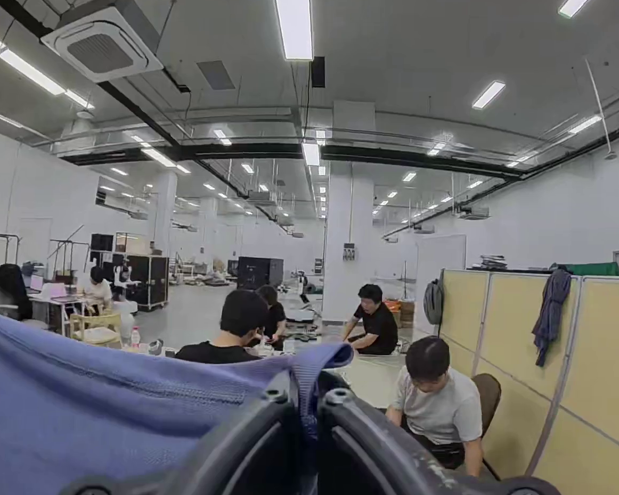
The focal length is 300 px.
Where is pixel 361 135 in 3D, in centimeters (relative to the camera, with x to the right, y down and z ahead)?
(115.9, -251.9, 642.1)

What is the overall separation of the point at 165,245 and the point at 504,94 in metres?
9.15

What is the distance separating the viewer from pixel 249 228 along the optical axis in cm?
842.9

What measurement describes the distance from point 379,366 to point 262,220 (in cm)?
646.9

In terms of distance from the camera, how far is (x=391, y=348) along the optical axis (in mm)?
2989

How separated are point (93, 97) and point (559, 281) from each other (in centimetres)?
888.8

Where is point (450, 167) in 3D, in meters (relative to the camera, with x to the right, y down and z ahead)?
(3.045, -1.726, 5.939)

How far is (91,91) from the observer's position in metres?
5.39

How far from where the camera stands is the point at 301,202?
819.8 cm

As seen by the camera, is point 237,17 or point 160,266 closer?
point 237,17

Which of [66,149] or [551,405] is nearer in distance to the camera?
[551,405]

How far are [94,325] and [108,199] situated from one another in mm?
5531

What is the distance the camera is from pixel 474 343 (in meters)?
2.13

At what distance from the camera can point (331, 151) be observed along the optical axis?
19.528 feet

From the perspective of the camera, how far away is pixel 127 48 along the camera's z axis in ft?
6.92

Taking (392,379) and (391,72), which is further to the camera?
(391,72)

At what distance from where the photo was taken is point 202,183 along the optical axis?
8.33 metres

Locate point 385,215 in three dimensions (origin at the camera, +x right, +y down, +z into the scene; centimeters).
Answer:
(208.8, -88.7, 811.2)

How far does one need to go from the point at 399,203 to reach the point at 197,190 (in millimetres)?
5826

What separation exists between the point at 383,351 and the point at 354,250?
369.7cm

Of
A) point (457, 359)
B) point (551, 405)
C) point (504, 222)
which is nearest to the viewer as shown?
point (551, 405)

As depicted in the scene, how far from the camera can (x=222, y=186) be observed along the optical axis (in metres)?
8.43

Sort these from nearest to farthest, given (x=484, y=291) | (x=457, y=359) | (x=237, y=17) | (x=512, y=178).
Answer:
(x=484, y=291)
(x=457, y=359)
(x=237, y=17)
(x=512, y=178)
